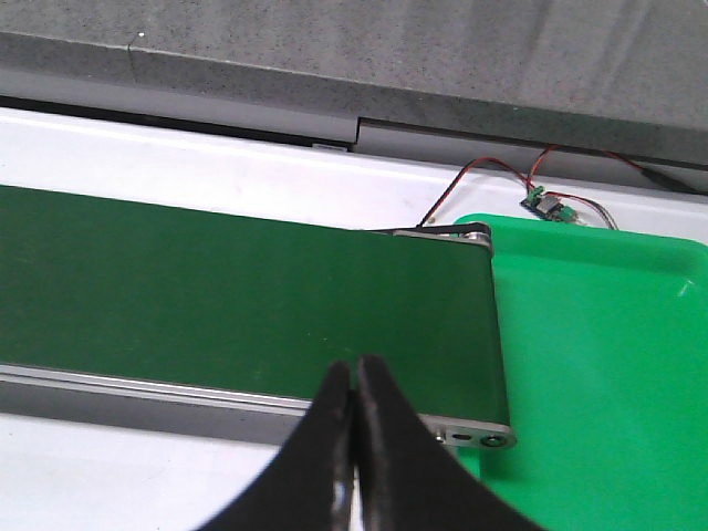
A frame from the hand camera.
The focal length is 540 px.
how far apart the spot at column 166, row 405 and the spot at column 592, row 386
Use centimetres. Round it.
31

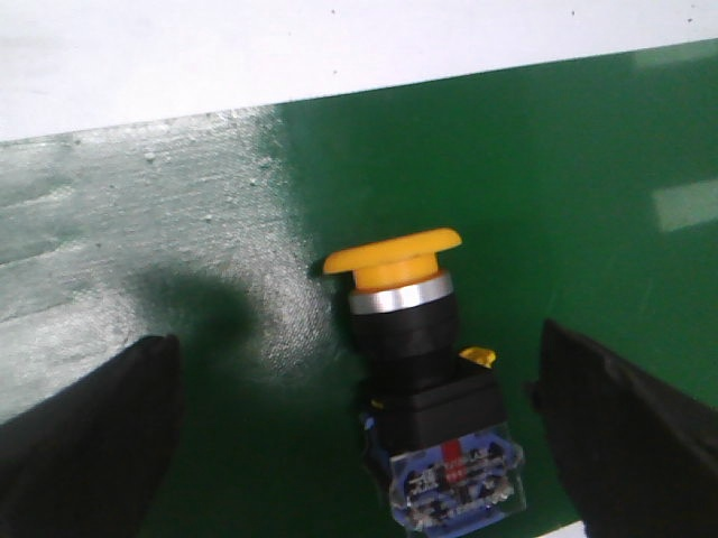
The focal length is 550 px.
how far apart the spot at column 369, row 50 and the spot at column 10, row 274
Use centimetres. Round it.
13

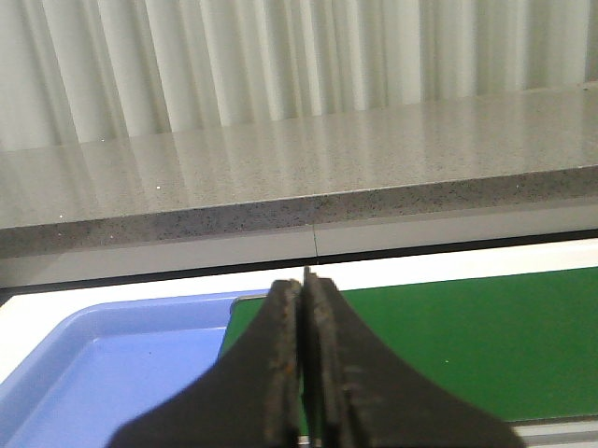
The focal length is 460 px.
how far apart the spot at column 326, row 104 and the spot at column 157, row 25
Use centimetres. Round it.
41

